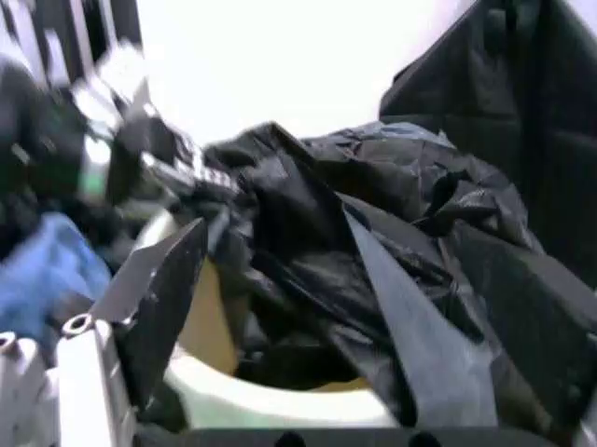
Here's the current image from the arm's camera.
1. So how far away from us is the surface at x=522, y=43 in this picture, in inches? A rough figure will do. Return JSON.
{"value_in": 14}
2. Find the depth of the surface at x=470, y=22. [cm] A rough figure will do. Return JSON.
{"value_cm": 39}
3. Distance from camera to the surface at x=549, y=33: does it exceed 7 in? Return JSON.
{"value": true}
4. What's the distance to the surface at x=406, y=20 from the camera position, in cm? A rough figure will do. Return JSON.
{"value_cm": 45}
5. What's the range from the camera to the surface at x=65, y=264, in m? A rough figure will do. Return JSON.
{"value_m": 0.63}
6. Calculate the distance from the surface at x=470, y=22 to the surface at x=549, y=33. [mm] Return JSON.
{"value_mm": 85}
